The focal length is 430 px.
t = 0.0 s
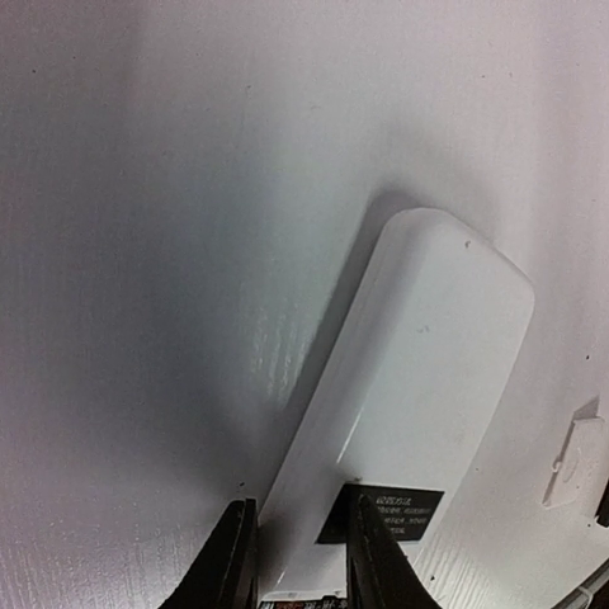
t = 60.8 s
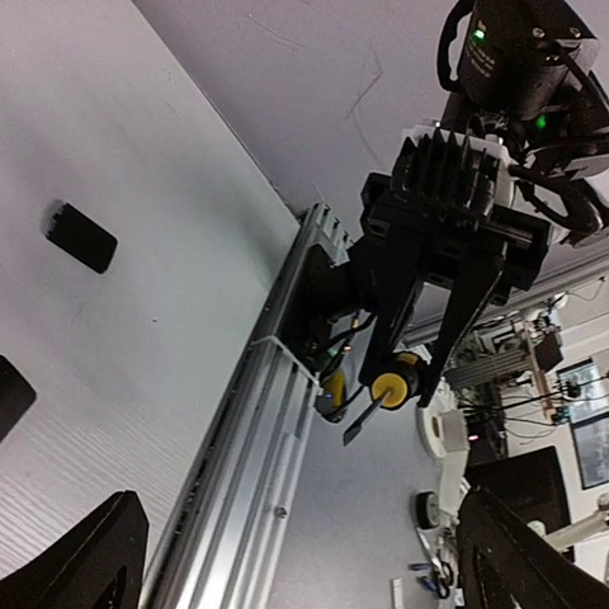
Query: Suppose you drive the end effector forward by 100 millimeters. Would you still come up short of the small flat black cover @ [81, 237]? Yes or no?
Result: Yes
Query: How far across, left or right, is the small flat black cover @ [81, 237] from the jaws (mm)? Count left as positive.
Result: 175
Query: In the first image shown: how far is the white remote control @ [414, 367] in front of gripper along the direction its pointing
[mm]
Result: 14
